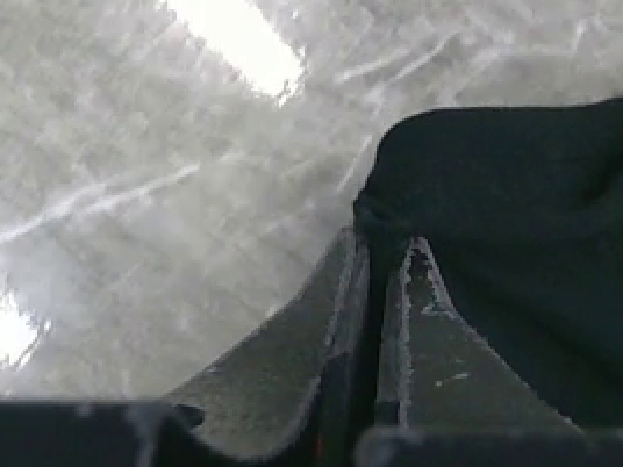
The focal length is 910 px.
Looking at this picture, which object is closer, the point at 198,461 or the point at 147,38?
the point at 198,461

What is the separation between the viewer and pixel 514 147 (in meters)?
0.275

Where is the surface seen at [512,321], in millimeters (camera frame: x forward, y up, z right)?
(272, -26, 61)

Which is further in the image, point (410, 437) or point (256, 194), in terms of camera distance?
point (256, 194)

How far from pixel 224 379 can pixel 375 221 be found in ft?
0.575

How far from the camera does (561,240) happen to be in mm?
270

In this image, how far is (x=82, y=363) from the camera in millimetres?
271

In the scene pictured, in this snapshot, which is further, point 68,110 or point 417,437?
point 68,110

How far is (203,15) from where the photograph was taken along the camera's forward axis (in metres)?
0.266

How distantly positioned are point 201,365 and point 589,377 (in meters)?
0.117

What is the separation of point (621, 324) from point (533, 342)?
2.9 centimetres

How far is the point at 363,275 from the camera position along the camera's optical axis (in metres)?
0.121

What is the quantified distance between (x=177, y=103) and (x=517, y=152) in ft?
0.337

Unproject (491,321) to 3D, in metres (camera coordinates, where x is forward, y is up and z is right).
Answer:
(0.272, -0.026, 0.054)

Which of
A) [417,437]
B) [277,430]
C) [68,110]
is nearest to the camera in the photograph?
[417,437]

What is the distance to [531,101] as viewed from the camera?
0.932ft

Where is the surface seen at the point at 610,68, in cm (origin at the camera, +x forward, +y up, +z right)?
(28.7, 5.4, 9.8)

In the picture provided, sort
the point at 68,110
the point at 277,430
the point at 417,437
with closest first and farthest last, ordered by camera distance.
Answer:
the point at 417,437 → the point at 277,430 → the point at 68,110

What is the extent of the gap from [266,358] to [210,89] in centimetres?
18.4

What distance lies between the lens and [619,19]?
0.287m

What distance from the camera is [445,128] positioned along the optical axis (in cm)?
27.4

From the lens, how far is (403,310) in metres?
0.107

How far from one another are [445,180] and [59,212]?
111 mm
